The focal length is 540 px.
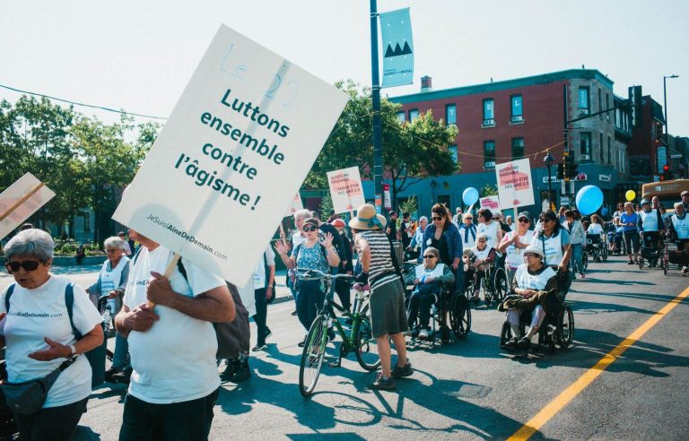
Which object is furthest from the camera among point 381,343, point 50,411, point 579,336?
point 579,336

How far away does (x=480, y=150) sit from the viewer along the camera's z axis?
4459cm

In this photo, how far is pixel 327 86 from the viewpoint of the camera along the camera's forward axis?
2.64 meters

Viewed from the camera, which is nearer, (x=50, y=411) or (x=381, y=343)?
(x=50, y=411)

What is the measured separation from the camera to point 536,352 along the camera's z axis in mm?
6914

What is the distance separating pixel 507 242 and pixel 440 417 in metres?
4.78

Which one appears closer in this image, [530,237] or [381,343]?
[381,343]

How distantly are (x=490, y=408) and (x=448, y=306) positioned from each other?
278cm

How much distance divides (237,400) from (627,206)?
15189mm

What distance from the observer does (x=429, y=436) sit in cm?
439

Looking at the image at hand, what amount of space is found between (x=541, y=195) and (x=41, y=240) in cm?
4111

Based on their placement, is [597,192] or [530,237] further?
[597,192]

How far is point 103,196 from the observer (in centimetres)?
3491

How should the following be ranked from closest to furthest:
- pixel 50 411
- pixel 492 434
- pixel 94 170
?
pixel 50 411 → pixel 492 434 → pixel 94 170

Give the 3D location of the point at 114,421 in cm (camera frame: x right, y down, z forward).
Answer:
(-213, 186, 504)

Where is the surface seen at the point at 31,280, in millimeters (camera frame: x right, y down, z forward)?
(-1767, 337, 3074)

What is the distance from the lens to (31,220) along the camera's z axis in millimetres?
33000

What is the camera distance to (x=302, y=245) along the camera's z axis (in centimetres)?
741

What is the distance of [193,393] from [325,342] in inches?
130

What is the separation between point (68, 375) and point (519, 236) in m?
7.56

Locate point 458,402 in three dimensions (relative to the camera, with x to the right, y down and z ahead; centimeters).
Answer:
(110, 174, 521)

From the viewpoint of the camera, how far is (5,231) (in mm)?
4586

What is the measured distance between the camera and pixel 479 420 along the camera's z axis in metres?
4.71
